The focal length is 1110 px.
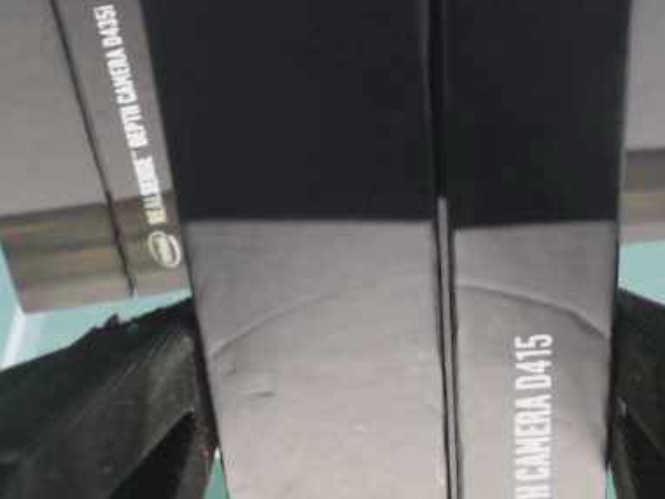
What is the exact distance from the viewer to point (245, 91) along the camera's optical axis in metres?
0.127

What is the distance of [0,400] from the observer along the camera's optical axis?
114 mm

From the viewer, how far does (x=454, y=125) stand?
0.421 feet

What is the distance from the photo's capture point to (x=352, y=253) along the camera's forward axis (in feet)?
0.444

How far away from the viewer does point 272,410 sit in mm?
145

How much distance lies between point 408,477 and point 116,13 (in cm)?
17.2

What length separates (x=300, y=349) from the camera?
0.463 ft

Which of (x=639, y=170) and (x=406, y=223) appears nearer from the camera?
(x=406, y=223)

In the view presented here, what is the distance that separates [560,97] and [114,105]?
187 mm

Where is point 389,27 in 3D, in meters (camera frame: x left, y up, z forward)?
(-0.006, 0.024, 0.123)

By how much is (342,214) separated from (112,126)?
0.572ft

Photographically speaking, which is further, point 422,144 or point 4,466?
point 422,144

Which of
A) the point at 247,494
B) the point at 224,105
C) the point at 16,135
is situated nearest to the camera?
the point at 224,105

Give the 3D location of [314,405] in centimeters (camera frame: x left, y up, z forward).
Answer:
(0.2, -2.0, 14.5)

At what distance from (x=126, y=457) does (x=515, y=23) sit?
64 mm

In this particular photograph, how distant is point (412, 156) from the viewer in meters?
0.130

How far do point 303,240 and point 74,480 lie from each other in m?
0.041

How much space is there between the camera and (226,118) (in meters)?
0.128

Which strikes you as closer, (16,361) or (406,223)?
(406,223)

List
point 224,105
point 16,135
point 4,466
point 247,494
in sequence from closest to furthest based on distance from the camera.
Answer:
point 4,466, point 224,105, point 247,494, point 16,135

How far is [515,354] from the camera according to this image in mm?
141

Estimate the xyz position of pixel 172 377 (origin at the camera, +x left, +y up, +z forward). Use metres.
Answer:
(0.020, -0.016, 0.138)

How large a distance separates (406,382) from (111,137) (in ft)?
0.571
